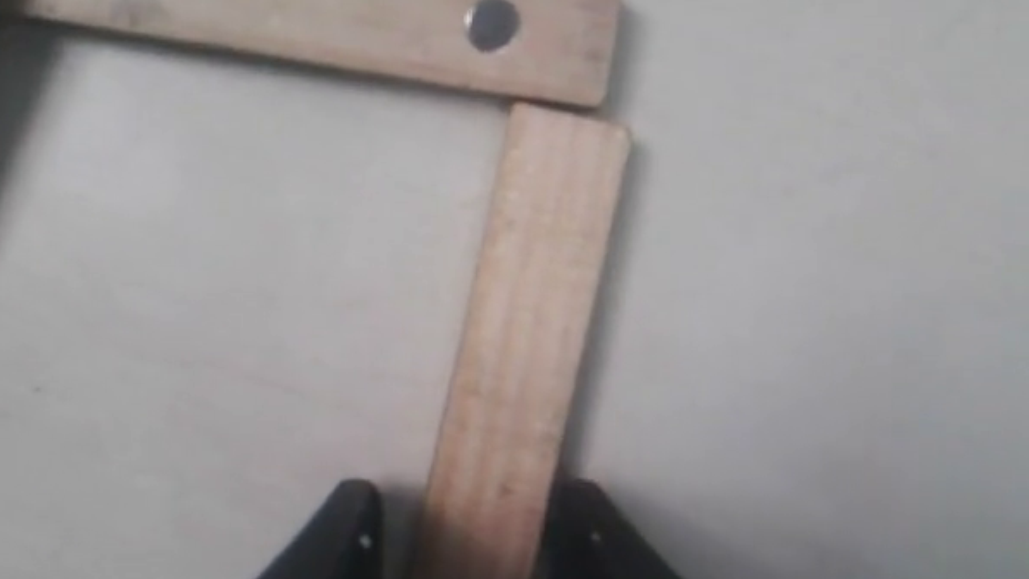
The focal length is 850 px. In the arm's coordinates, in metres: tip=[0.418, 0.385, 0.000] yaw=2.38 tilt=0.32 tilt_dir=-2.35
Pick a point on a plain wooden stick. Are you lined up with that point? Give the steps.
Plain wooden stick: pixel (521, 338)
Going straight down, the gripper lands at: (471, 546)
Error right in the image ≈ 0.006 m
Error up in the image ≈ 0.030 m
Image right, in the arm's axes = (cos(yaw), sin(yaw)) = (cos(2.38), sin(2.38)) = (-0.724, 0.690)
Image up, in the arm's axes = (-sin(yaw), cos(yaw)) = (-0.690, -0.724)
Move = error right * image right + error up * image up = 0.006 * (-0.724, 0.690) + 0.030 * (-0.690, -0.724) = (-0.025, -0.018) m
Goal = tip + move = (0.418, 0.385) + (-0.025, -0.018) = (0.393, 0.367) m
Length of the move = sqrt((-0.025)^2 + (-0.018)^2) = 0.031 m
Lined up (within 0.02 m)? 0.031 >= 0.02, so no
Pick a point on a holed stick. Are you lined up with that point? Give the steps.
Holed stick: pixel (324, 19)
Going straight down, the gripper lands at: (471, 546)
Error right in the image ≈ -0.022 m
Error up in the image ≈ 0.073 m
Image right, in the arm's axes = (cos(yaw), sin(yaw)) = (cos(2.38), sin(2.38)) = (-0.724, 0.690)
Image up, in the arm's axes = (-sin(yaw), cos(yaw)) = (-0.690, -0.724)
Move = error right * image right + error up * image up = -0.022 * (-0.724, 0.690) + 0.073 * (-0.690, -0.724) = (-0.034, -0.068) m
Goal = tip + move = (0.418, 0.385) + (-0.034, -0.068) = (0.384, 0.317) m
Length of the move = sqrt((-0.034)^2 + (-0.068)^2) = 0.076 m
Lined up (within 0.02 m)? 0.076 >= 0.02, so no
